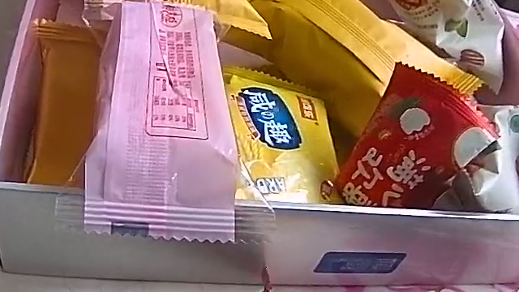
- Getting the small red candy packet seen at <424, 131> to the pink-lined cardboard box seen at <298, 242> means moving it which way on screen, right or left?
- Left.
- To land on the pink-lined cardboard box seen at <298, 242>, should the small red candy packet seen at <424, 131> move up or down on screen?
- Down.
- In the image, is the pink-lined cardboard box seen at <298, 242> down or up with respect to the pink packet seen at <163, 153>?
- Down.
- Toward which side of the frame must the pink packet seen at <163, 153> be moved to get to the small red candy packet seen at <424, 131>? Say left or right.
- Right.
- is the pink packet seen at <163, 153> too wide for a gripper opening of 0.02 m?
- Yep.
